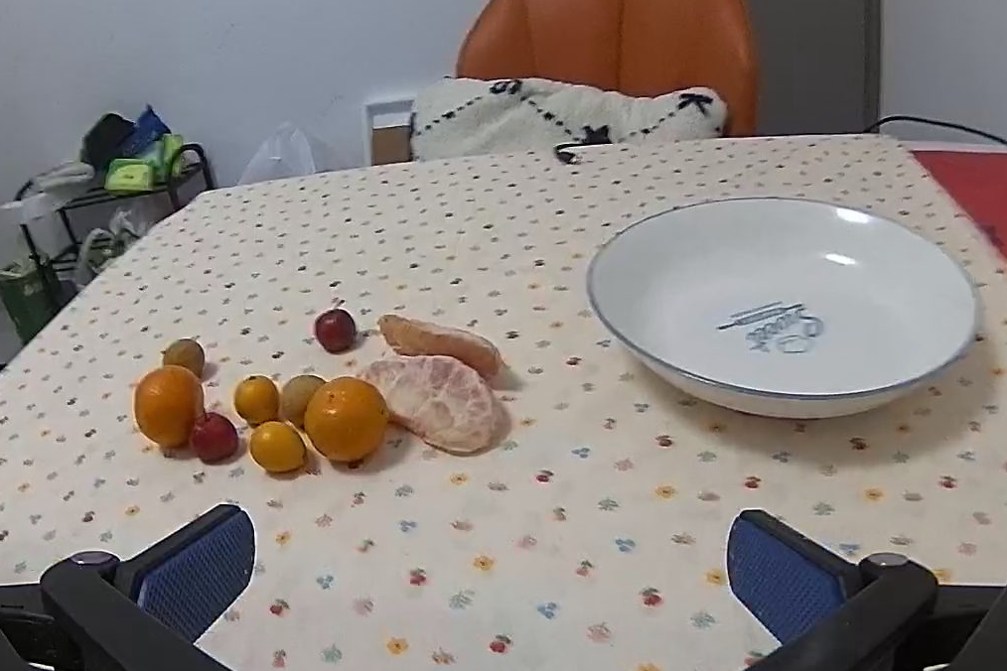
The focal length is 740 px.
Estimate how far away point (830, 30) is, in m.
1.659
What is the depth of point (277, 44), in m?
1.859
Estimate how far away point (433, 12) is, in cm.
178.3
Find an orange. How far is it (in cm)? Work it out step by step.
Pixel: (347, 413)
Edges: (310, 438), (385, 401)
Size in pixels = √((385 - 310)² + (438 - 401)²) = 84 px
True size ≈ 3.9 cm
Distance from the camera = focal length · true size / size in pixels = 740 · 3.9 / 84 = 34.4 cm
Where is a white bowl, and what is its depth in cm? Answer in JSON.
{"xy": [793, 310], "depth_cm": 39.0}
